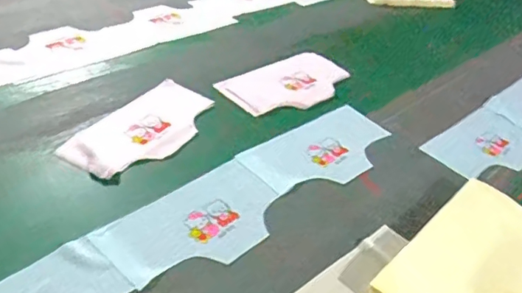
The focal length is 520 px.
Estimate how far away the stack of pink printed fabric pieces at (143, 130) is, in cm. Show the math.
Edges: (83, 170), (204, 96)
Physical size ≈ 24.5 cm
Size in the image = √((204 − 83)² + (170 − 96)²) = 142 px
Depth = focal length × physical size / size in the image = 520 × 24.5 / 142 = 89.7 cm
